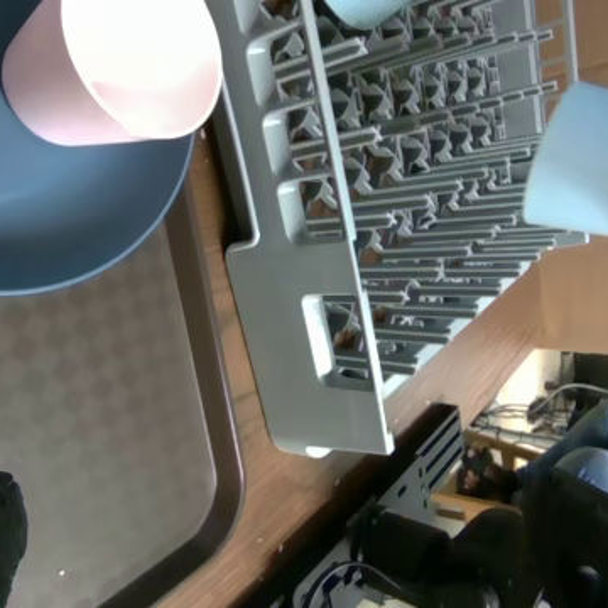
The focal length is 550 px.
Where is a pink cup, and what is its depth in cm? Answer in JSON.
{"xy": [114, 73], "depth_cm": 21.2}
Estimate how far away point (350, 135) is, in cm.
36.2
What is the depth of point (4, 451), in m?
0.27
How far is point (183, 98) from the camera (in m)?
0.23
